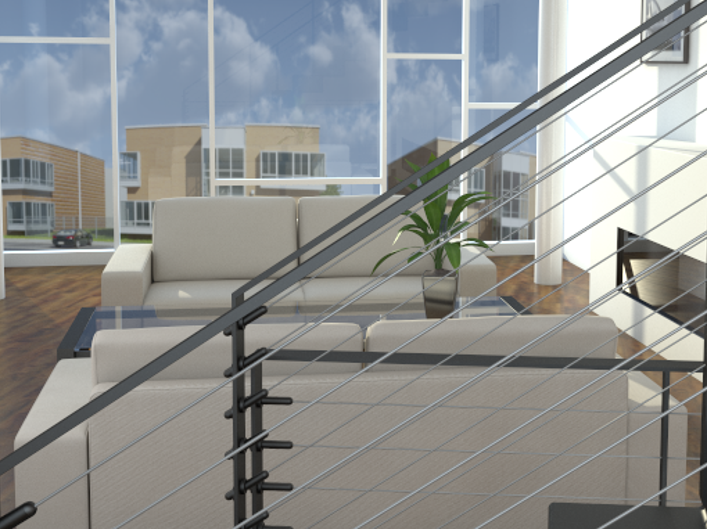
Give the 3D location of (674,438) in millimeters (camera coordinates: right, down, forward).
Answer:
(800, 435, 3036)

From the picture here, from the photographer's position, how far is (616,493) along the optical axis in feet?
9.97

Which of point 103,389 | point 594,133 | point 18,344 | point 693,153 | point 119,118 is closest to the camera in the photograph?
point 103,389

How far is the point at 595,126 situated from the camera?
6704mm

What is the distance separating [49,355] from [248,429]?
239 cm

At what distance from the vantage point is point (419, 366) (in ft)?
9.90

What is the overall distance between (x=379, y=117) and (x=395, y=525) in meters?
4.61

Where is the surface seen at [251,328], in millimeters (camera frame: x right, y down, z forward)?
(-238, 151, 2954)

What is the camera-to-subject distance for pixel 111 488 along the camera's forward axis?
2900mm

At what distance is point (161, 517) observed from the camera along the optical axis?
2.92m

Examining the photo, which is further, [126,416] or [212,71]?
[212,71]

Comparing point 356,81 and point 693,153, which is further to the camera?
point 356,81

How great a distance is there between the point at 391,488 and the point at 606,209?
295 cm

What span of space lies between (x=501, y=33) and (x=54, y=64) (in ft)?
8.53

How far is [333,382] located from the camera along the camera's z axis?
2.92 m

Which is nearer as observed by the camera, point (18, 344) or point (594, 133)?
point (18, 344)

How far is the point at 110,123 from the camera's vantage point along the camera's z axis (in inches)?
282

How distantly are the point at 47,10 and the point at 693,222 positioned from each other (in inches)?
160

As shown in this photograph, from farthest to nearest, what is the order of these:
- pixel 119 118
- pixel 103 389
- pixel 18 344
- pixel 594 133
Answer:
pixel 119 118, pixel 594 133, pixel 18 344, pixel 103 389

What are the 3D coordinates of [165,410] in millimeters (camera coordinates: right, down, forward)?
(-425, 331, 2882)

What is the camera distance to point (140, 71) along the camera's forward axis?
23.4 ft

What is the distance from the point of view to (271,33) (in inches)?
283

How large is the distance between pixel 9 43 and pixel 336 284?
2.86m
